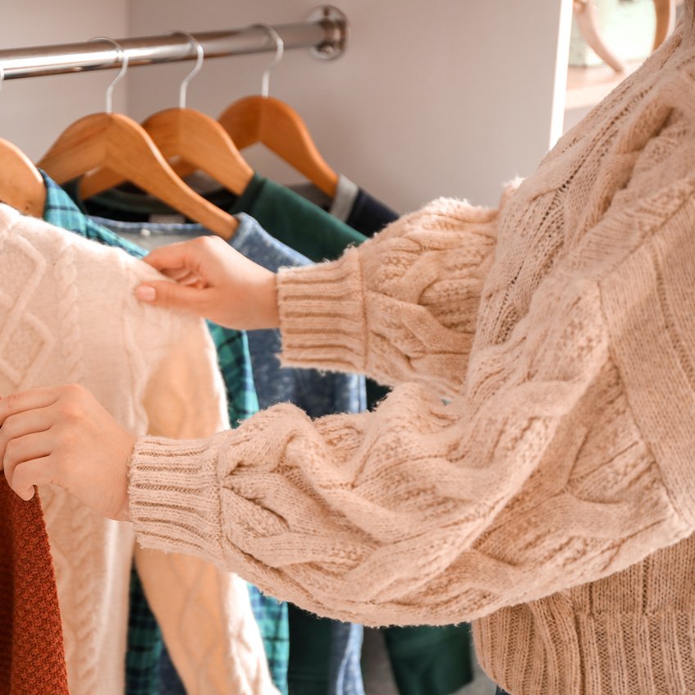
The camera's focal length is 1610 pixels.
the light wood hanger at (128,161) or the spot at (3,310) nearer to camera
The spot at (3,310), by the look of it.

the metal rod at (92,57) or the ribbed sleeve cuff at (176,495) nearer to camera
The ribbed sleeve cuff, by the look of it.

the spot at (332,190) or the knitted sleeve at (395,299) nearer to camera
The knitted sleeve at (395,299), by the look of it.

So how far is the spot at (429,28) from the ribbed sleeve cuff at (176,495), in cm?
About 79.5 centimetres, straight-line.

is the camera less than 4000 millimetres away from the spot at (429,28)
yes

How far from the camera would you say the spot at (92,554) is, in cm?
That's 139.3 centimetres.

